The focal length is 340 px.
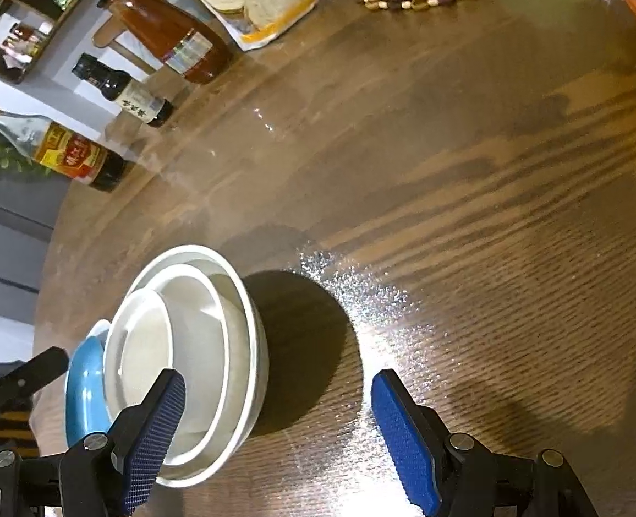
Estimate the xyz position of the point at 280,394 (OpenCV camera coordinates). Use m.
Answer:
(-0.021, 0.080, 0.187)

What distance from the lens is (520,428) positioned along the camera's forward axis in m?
0.120

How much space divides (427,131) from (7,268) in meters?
1.608

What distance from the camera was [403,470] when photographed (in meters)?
0.081

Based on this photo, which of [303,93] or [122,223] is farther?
[122,223]

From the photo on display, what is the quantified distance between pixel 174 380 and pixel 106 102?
62.99 inches

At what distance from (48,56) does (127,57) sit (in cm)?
42.5

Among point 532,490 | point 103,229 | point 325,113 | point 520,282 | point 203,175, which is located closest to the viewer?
point 532,490

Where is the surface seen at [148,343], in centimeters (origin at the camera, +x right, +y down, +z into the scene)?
(-9.6, 4.8, 17.1)

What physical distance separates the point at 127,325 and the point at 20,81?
139.3 cm

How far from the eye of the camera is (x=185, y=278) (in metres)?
0.178

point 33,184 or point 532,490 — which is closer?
point 532,490

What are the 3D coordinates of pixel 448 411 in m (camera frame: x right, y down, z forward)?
(0.064, 0.070, 0.140)

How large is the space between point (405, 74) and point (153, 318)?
0.779 feet

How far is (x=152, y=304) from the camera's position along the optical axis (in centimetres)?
16.7

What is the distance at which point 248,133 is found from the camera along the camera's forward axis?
28.7 centimetres

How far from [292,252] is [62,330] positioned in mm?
411

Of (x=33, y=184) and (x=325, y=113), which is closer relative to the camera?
(x=325, y=113)

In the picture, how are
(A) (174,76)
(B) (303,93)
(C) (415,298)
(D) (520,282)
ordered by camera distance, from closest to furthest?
1. (D) (520,282)
2. (C) (415,298)
3. (B) (303,93)
4. (A) (174,76)

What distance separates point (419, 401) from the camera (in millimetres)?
149

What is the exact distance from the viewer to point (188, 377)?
0.456 feet

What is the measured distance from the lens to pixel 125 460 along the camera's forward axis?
0.062 metres

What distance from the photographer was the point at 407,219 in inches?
7.29
